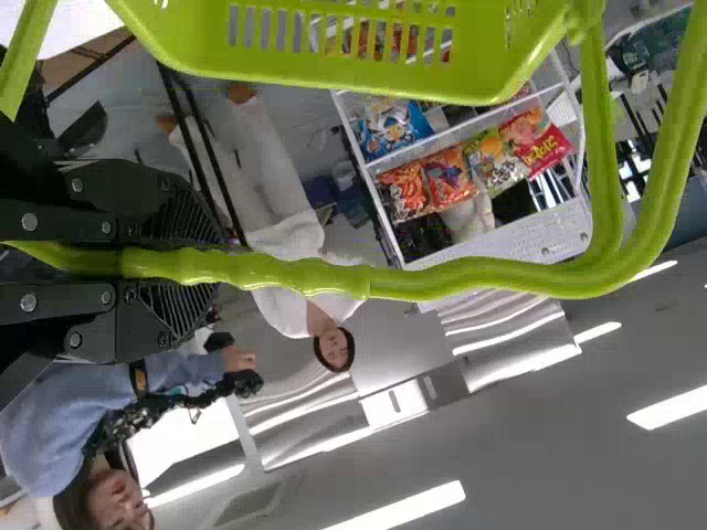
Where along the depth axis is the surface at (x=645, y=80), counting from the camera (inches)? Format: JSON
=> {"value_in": 65.0}
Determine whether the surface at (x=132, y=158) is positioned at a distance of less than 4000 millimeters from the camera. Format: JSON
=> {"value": true}
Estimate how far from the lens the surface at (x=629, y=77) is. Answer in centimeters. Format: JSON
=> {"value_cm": 166.6}
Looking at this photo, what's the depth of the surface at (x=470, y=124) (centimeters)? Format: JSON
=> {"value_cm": 138.8}
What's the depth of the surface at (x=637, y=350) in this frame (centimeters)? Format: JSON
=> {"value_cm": 402.0}
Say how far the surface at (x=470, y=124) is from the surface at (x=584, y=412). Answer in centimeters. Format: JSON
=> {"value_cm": 276.7}
